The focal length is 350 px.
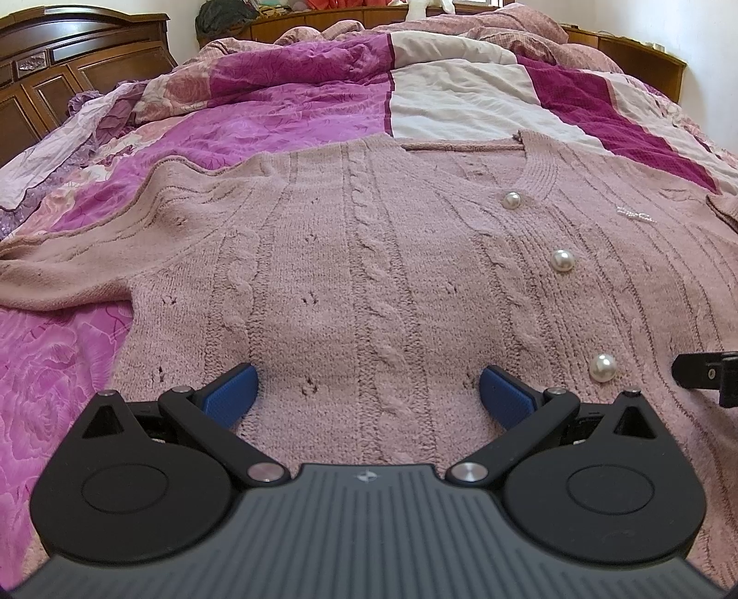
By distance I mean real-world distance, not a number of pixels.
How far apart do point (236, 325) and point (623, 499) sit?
15.9 centimetres

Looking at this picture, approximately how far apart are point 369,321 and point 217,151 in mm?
329

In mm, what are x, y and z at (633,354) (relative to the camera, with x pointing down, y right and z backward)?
(31, 129, -130)

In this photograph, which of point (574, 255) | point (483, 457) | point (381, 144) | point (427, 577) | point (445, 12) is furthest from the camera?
point (445, 12)

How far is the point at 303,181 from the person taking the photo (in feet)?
0.873

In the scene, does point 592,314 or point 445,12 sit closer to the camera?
point 592,314

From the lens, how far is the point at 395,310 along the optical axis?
158 millimetres

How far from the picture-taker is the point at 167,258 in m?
0.185

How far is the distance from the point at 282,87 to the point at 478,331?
63.2cm

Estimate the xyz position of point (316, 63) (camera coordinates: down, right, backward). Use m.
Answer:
(-0.450, -0.106, -0.577)

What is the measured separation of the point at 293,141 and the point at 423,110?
0.185 m

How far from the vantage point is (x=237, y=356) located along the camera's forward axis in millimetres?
144

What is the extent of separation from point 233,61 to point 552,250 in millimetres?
712

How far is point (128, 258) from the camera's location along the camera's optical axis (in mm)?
191

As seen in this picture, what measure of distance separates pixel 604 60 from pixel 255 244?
4.191ft

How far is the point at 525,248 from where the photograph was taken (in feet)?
0.597

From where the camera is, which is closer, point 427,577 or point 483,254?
point 427,577

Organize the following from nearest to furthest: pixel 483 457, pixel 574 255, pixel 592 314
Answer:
pixel 483 457 < pixel 592 314 < pixel 574 255

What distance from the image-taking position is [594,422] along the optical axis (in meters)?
0.076

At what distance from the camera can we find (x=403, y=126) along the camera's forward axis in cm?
37.5

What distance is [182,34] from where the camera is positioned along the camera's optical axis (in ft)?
5.110

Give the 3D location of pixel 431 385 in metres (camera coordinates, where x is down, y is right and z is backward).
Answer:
(0.038, 0.024, -0.131)

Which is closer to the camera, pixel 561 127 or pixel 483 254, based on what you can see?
pixel 483 254
